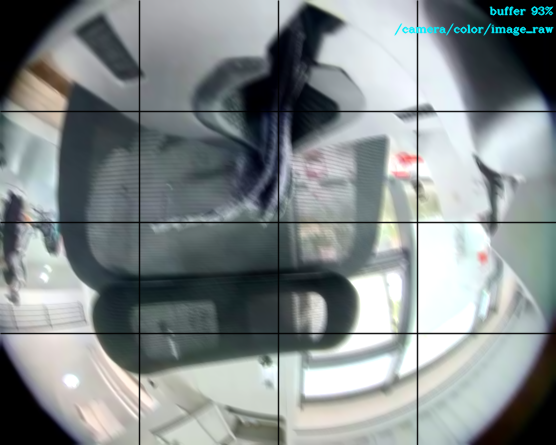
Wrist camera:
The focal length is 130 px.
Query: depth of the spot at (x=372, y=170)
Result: around 17.8 cm
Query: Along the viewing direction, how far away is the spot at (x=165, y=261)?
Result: around 13.2 cm
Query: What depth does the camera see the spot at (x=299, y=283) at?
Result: around 17.5 cm
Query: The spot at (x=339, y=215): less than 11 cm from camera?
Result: no
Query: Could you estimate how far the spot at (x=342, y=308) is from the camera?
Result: around 15.8 cm
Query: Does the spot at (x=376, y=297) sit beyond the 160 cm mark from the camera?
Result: no
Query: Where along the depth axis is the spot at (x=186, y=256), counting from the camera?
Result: around 14.1 cm
